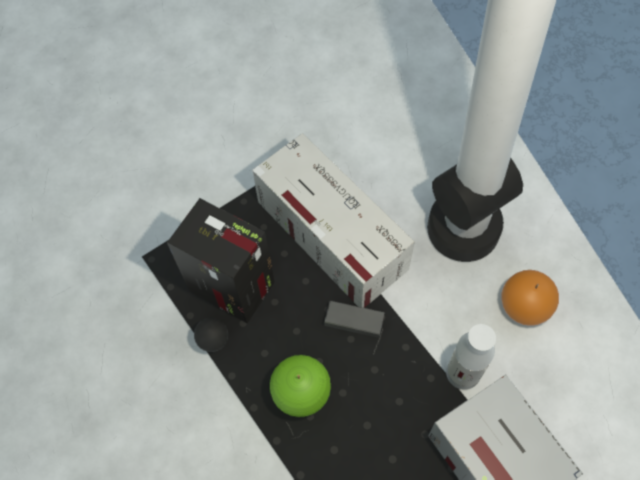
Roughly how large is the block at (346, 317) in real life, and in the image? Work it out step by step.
Actual span ≈ 7.0 cm
Edge pixels: (327, 313), (381, 325)
Span in the image = √((381 - 327)² + (325 - 313)²) = 55 px
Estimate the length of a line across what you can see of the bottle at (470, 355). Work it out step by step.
Actual span ≈ 4.0 cm
Edge pixels: (455, 348), (488, 364)
Span in the image = √((488 - 455)² + (364 - 348)²) = 37 px
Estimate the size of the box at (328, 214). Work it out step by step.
Actual span ≈ 22.5 cm
Edge pixels: (272, 155), (393, 281)
Span in the image = √((393 - 272)² + (281 - 155)²) = 175 px
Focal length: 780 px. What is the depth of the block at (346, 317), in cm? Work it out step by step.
Distance = focal length × actual span / span in the image = 780 × 7.0 / 55 = 99.3 cm
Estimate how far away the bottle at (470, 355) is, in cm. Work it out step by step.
Distance = focal length × actual span / span in the image = 780 × 4.0 / 37 = 84.3 cm
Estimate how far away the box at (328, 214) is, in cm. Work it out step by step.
Distance = focal length × actual span / span in the image = 780 × 22.5 / 175 = 100.3 cm
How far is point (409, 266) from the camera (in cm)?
101.5
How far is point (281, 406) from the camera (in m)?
0.909
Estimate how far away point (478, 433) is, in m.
0.860
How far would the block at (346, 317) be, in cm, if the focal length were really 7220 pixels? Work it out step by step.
Distance = focal length × actual span / span in the image = 7220 × 7.0 / 55 = 918.9 cm
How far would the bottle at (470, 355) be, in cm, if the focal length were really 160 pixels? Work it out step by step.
Distance = focal length × actual span / span in the image = 160 × 4.0 / 37 = 17.3 cm
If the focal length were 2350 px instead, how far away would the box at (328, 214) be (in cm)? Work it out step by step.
Distance = focal length × actual span / span in the image = 2350 × 22.5 / 175 = 302.1 cm
